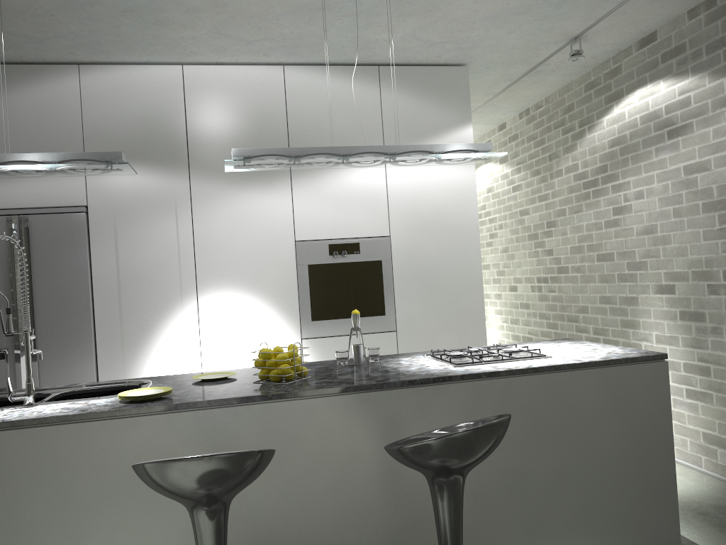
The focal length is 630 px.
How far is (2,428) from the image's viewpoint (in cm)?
235

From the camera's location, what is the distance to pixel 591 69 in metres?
5.10

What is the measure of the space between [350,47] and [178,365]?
2.47m

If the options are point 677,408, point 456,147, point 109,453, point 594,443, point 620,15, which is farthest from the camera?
point 677,408

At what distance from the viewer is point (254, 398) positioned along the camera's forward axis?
2536 millimetres

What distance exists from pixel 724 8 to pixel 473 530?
3.32m

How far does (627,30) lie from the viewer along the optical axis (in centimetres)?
433

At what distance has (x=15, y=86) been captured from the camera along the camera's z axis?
4.14 meters

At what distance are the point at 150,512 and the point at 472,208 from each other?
10.4ft

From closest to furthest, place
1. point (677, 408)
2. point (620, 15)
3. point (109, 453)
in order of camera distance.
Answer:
point (109, 453), point (620, 15), point (677, 408)

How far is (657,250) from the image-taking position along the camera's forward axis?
4455mm

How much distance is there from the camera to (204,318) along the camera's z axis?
435cm

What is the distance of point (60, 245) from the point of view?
4133 millimetres

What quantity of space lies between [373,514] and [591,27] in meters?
3.43

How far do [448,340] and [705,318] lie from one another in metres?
1.71

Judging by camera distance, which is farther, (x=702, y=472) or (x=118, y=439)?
(x=702, y=472)

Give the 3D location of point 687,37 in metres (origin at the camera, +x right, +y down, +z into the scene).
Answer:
(2.09, -1.51, 4.04)

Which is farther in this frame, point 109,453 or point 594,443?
point 594,443

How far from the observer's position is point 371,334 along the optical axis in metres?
4.58

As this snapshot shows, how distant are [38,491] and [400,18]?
3167 mm

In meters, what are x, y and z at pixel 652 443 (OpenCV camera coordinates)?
(1.33, 0.79, 2.90)

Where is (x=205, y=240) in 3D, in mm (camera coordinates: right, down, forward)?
(-1094, -219, 4360)

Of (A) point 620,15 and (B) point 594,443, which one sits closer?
(B) point 594,443
